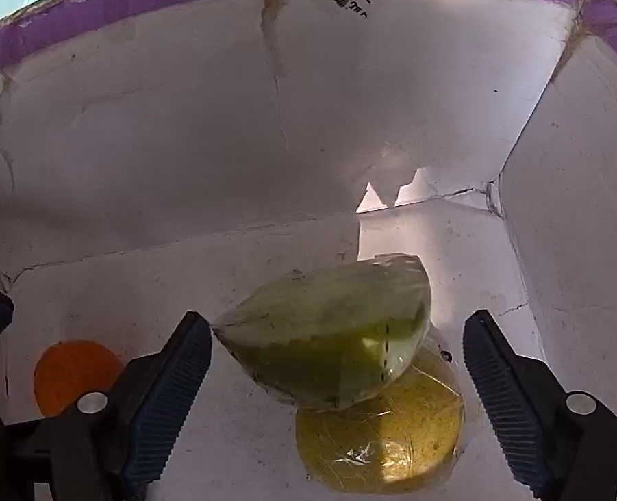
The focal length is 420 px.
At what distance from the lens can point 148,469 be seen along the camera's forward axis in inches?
2.69

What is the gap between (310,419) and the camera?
13.1cm

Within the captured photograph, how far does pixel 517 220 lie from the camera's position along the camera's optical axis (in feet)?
0.52

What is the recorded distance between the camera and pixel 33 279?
0.17 meters

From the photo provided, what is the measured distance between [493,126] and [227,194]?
0.10 m

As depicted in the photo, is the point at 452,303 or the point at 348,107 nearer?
the point at 348,107

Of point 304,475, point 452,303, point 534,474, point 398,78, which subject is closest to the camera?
point 534,474

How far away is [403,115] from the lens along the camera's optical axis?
0.441 ft

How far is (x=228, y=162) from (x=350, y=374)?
0.09 meters

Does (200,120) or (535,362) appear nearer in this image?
(535,362)

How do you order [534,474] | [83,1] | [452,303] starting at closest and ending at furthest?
1. [534,474]
2. [83,1]
3. [452,303]

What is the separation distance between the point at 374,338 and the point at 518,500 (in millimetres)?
107

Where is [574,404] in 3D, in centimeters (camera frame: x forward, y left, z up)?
(7.0, -5.3, -3.3)

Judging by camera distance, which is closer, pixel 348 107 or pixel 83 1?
pixel 83 1

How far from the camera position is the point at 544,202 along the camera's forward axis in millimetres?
136

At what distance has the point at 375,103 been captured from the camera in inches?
5.11

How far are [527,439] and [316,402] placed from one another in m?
0.05

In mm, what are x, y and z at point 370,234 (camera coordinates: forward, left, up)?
(175, -26, 7)

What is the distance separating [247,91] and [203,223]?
2.63 inches

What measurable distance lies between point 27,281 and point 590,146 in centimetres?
23.6

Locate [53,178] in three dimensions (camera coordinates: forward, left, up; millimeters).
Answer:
(131, 92, 24)

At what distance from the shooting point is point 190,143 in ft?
0.44

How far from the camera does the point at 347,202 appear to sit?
173 millimetres
